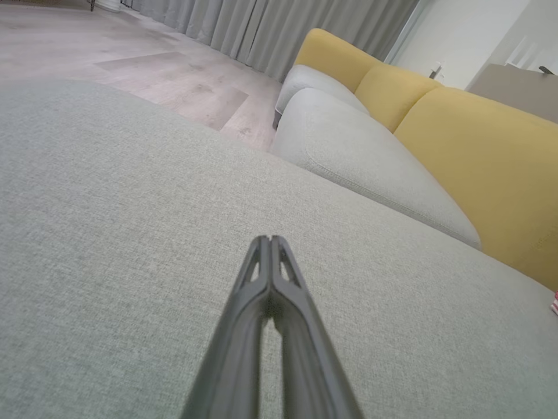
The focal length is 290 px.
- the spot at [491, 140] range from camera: 931 mm
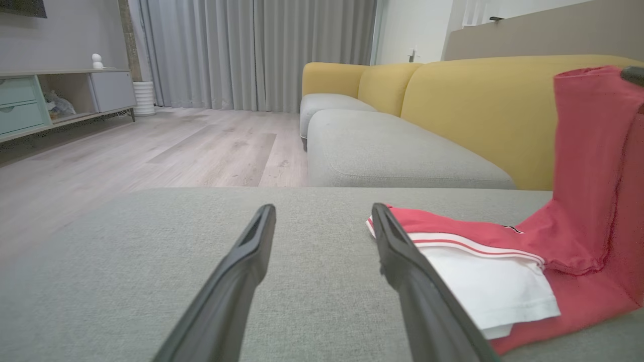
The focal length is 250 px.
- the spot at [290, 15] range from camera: 3062 mm
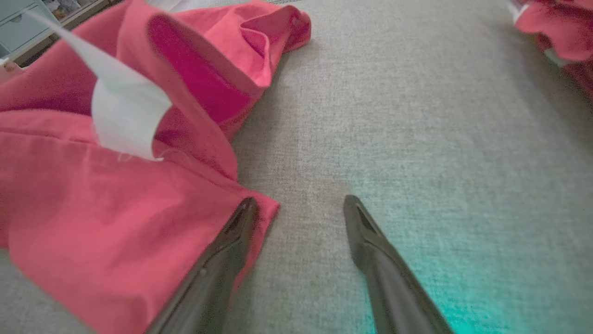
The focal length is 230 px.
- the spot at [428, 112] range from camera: 115 mm
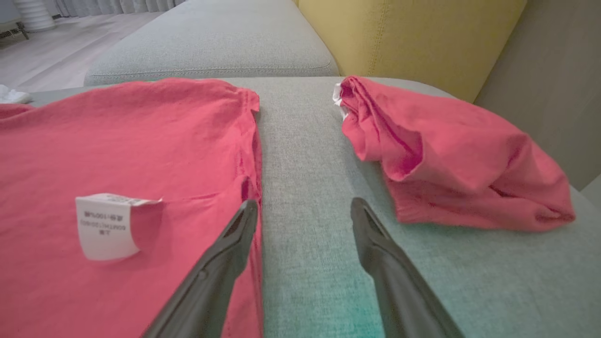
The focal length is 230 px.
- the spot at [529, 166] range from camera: 140 mm
